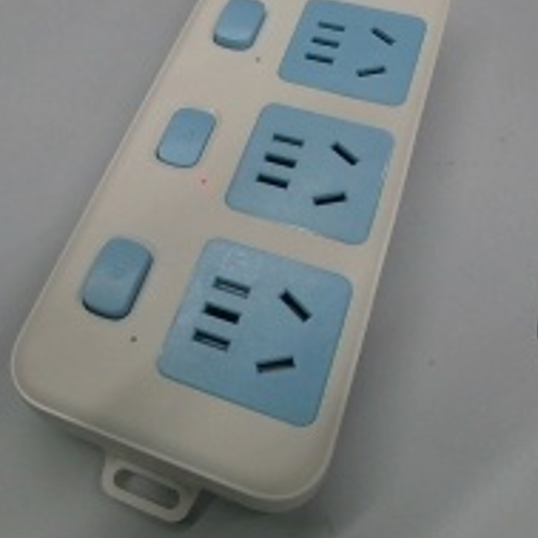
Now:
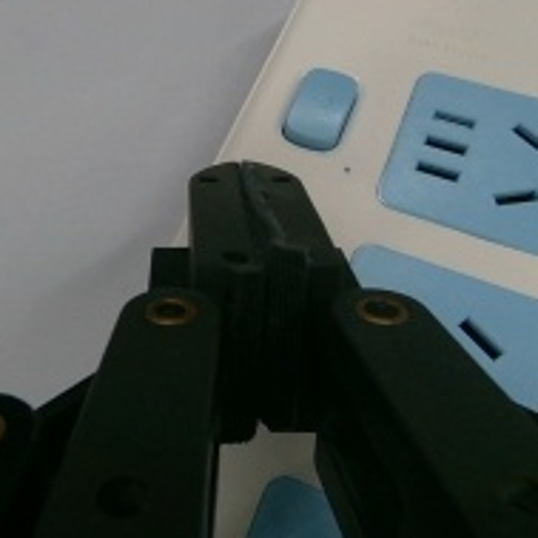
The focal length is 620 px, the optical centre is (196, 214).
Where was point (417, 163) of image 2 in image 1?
[305, 54]
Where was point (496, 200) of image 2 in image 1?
[358, 74]
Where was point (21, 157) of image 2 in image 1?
[18, 84]
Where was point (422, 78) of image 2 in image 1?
[310, 0]
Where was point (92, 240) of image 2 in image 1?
[77, 137]
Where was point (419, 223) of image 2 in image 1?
[306, 89]
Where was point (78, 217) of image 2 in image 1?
[65, 122]
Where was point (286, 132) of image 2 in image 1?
[216, 38]
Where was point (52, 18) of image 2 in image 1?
out of view
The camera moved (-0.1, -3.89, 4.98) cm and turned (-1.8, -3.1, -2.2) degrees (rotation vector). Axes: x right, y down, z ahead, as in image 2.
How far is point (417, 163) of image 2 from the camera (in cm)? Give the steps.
Match in image 1: (305, 54)
Lens distortion: small
Without the rotation = (305, 54) rotated by (1.8, 3.1, 2.2) degrees = (348, 36)
Disparity in y = 36 - 163 = -127 px
Pixels from centre = 36 - 214 = -178 px
Depth = (focal length · move down - pixels from centre · move ahead) / disparity = (620 · (-3.89) - (-178) · 4.98) / (-127) = (-2411.8 - (-886.44)) / (-127) = -1525.36 / (-127) = 12.0 cm
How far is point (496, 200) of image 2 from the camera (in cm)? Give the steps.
Match in image 1: (358, 74)
Lens distortion: small
Without the rotation = (358, 74) rotated by (1.8, 3.1, 2.2) degrees = (402, 58)
Disparity in y = 58 - 200 = -142 px
Pixels from centre = 58 - 214 = -156 px
Depth = (focal length · move down - pixels from centre · move ahead) / disparity = (620 · (-3.89) - (-156) · 4.98) / (-142) = (-2411.8 - (-776.88)) / (-142) = -1634.92 / (-142) = 11.5 cm
